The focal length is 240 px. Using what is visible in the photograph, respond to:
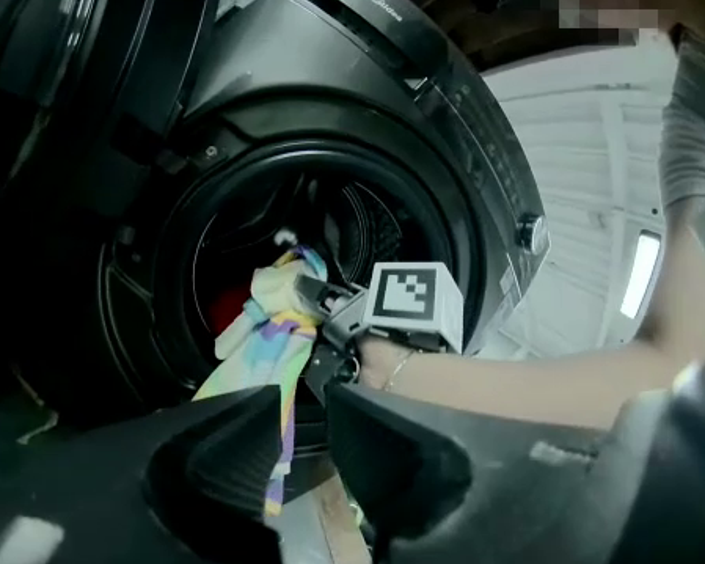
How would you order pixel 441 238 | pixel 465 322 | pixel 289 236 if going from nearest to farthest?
pixel 441 238
pixel 465 322
pixel 289 236

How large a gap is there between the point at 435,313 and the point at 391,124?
19.3cm

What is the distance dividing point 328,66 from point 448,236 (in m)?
0.240

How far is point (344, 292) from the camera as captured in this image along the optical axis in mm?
248

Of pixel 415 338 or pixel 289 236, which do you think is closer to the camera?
pixel 415 338

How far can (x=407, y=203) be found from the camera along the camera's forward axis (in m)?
0.272

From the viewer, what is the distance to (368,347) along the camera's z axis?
0.215 m

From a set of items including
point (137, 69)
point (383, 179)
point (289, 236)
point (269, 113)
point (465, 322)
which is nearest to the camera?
point (137, 69)

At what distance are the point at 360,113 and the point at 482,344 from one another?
0.386 metres

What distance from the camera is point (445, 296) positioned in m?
0.201

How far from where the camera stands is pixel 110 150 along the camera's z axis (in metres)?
0.092

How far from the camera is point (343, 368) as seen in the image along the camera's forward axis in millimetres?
222

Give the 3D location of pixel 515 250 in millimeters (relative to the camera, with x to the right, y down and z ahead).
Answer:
(260, -46, 353)

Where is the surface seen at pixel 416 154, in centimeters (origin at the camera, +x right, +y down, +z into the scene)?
(7.7, -14.0, 24.8)

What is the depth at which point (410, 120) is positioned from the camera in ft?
0.744

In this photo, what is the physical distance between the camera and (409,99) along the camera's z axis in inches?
8.62

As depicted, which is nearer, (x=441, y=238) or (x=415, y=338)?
(x=415, y=338)

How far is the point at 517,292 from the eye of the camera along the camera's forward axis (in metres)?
0.396

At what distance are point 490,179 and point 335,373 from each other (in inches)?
11.97

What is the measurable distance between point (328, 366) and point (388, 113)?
26.5 centimetres

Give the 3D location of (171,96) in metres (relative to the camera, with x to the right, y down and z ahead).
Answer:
(-0.119, -0.131, 0.106)

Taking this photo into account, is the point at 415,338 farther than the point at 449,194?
No

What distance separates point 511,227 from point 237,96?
0.386 meters
